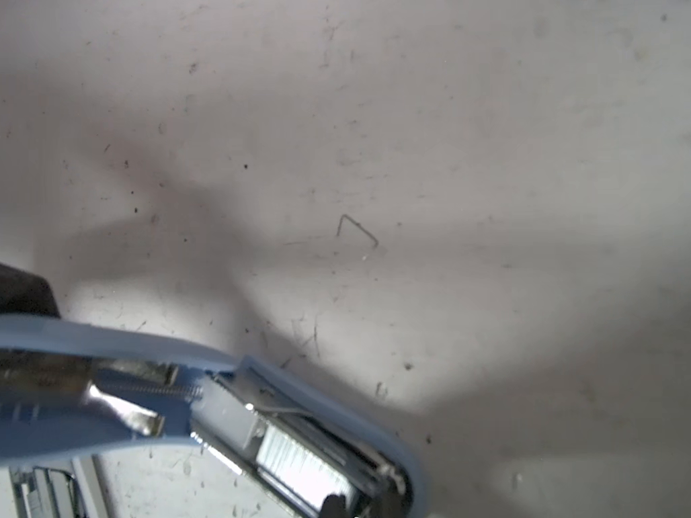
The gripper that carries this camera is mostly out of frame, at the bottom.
For this image, determine the depth of the light-blue stapler at (163, 389). Report lengths in mm. Tell me briefly.
It's roughly 109 millimetres from the lens.

Do you need to move left to be aligned with the light-blue stapler at (163, 389)?
Yes.

In the gripper's frame, what's the up/down move from the current aim to the light-blue stapler at (163, 389) in mm? Tell me briefly.
Go 11 millimetres up.

